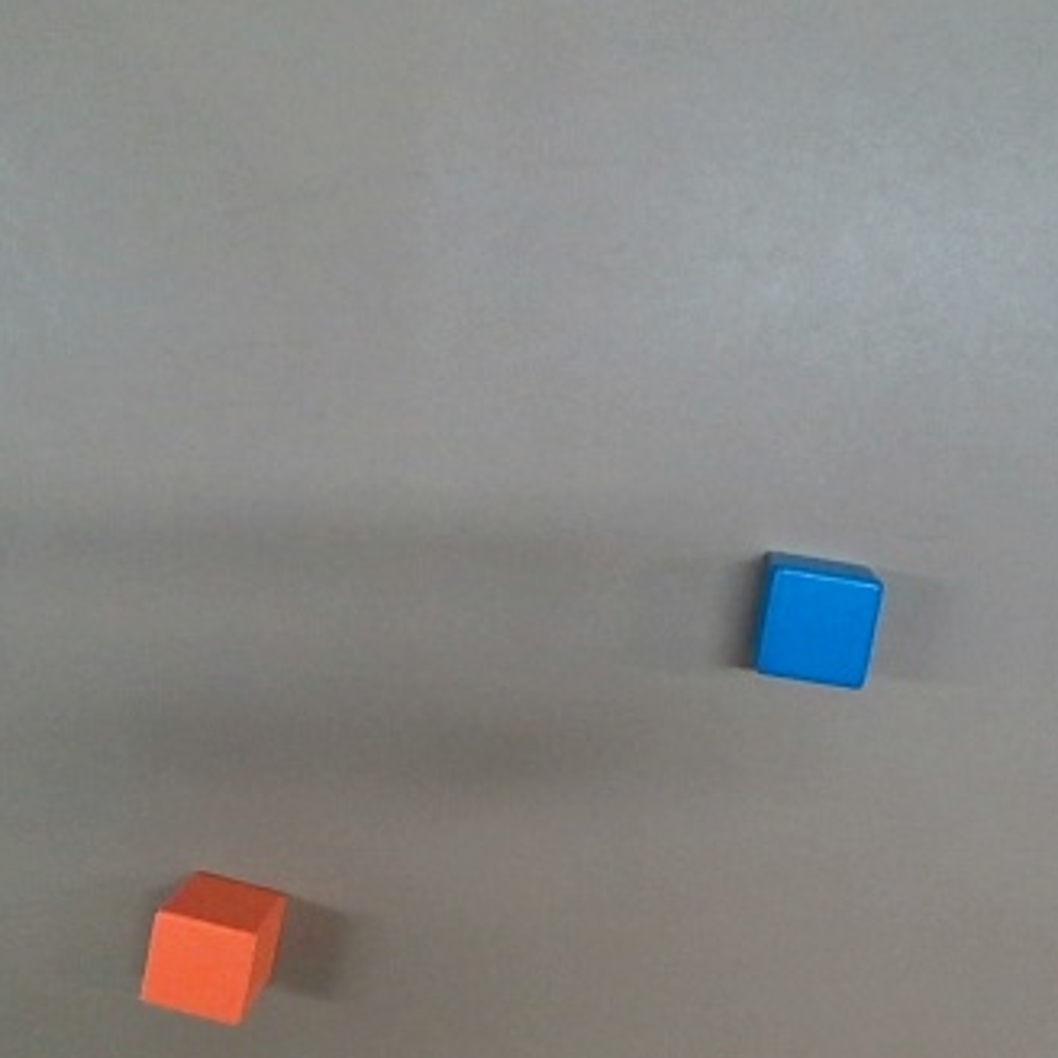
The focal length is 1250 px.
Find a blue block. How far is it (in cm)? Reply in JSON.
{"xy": [817, 624], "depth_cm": 55.9}
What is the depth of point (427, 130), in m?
0.560
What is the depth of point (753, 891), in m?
0.635
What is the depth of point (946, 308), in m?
0.573
